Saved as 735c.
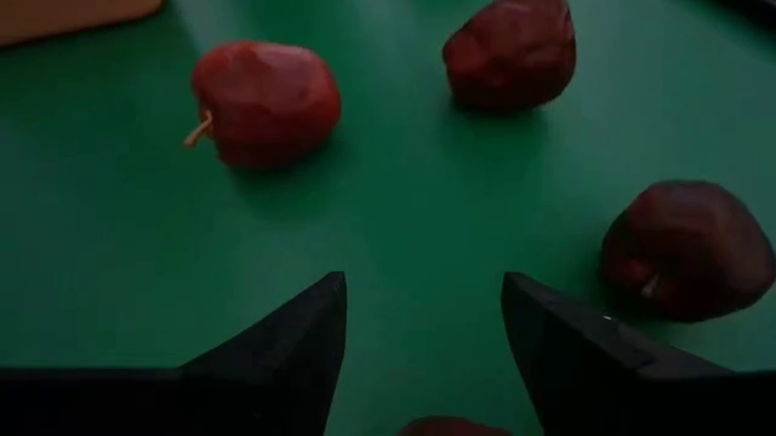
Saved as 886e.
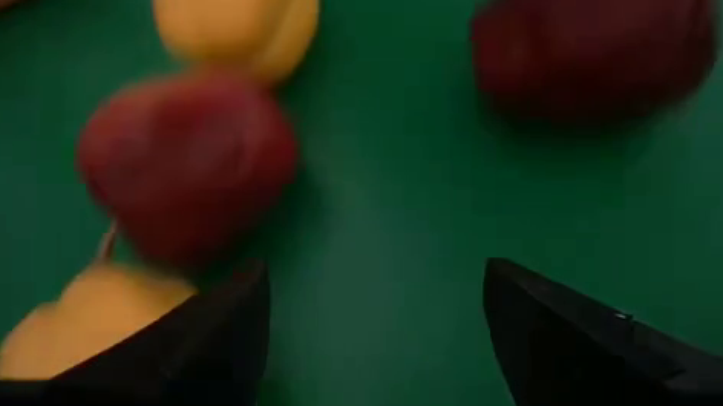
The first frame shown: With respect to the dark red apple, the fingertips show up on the left side of the frame.
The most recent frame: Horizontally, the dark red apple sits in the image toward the left.
